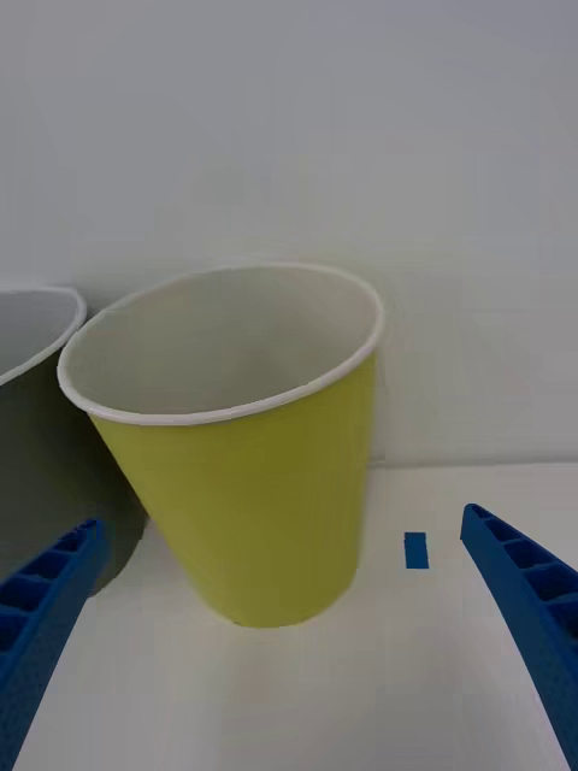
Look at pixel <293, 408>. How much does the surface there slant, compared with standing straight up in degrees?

11°.

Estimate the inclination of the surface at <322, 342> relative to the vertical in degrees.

5°.

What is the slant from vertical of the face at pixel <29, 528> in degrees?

7°.

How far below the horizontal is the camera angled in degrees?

33°.

